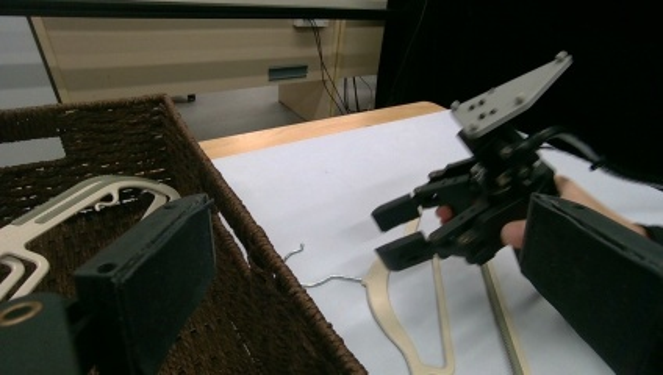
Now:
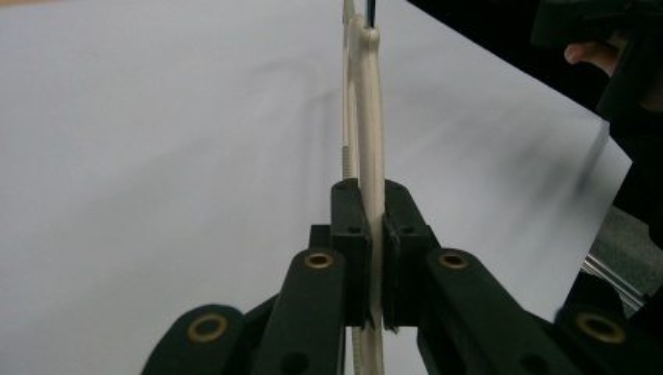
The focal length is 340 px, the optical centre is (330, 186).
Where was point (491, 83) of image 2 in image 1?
[603, 188]
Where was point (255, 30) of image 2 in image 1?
[412, 154]
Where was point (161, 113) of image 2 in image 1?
[375, 207]
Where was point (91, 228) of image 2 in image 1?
[362, 272]
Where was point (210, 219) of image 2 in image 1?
[427, 272]
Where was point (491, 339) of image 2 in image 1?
on the gripper
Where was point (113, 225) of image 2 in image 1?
[373, 271]
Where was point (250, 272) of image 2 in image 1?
[464, 307]
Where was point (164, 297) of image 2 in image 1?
[417, 315]
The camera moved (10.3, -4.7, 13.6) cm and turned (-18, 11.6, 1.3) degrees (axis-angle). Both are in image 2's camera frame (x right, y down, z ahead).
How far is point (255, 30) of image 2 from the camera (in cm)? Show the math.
Same point in image 1: (412, 154)
Lens distortion: small
With the camera's turn undone = (412, 154) rotated by (18, -11.6, -1.3) degrees = (343, 40)
Parallax in x = 343 - 255 = 88 px
Pixels from centre = 343 - 330 = 13 px
Depth = (focal length × move right - pixels from centre × move ahead) / parallax = (340 × 10.3 - 13 × 13.6) / 88 = (3502 - 176.8) / 88 = 3325.2 / 88 = 37.8 cm
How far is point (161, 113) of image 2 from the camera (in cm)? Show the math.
Same point in image 1: (375, 207)
Lens distortion: small
With the camera's turn undone = (375, 207) rotated by (18, -11.6, -1.3) degrees = (305, 98)
Parallax in x = 305 - 161 = 144 px
Pixels from centre = 305 - 330 = -25 px
Depth = (focal length × move right - pixels from centre × move ahead) / parallax = (340 × 10.3 - (-25) × 13.6) / 144 = (3502 - (-340)) / 144 = 3842 / 144 = 26.7 cm
